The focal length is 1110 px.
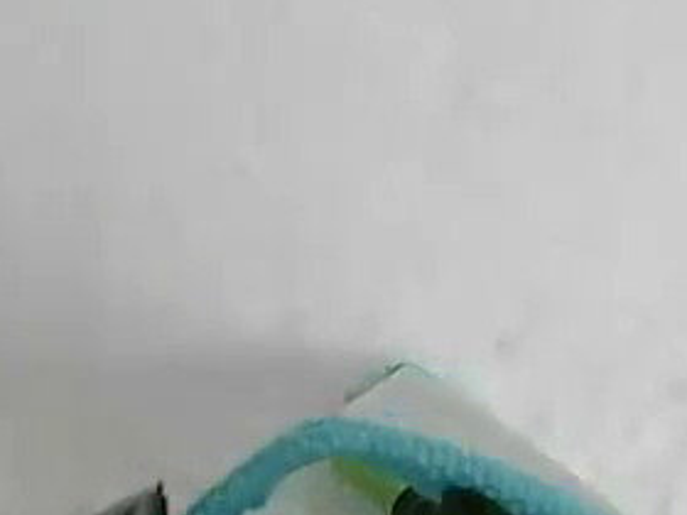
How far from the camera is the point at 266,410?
331 mm

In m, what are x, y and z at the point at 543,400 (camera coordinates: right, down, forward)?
(0.058, 0.042, 0.329)

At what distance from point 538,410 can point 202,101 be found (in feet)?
0.466

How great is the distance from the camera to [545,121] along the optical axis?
34.9 cm

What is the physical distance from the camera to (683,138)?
0.346 metres

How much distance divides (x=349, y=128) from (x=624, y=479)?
13.2 centimetres

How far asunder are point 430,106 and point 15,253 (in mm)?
139

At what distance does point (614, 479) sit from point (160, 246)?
151 mm

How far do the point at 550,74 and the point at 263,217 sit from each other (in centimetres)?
9.8

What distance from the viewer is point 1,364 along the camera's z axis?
0.338 metres

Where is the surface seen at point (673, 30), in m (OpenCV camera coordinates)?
(0.100, -0.069, 0.355)

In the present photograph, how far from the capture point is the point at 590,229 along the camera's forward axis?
0.340m

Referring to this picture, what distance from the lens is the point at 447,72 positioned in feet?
1.165

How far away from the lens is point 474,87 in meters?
0.353

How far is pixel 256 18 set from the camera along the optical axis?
363 mm

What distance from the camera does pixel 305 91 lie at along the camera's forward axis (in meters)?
0.356

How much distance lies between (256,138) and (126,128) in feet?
0.141

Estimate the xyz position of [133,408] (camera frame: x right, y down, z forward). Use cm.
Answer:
(-6.4, 4.6, 33.3)
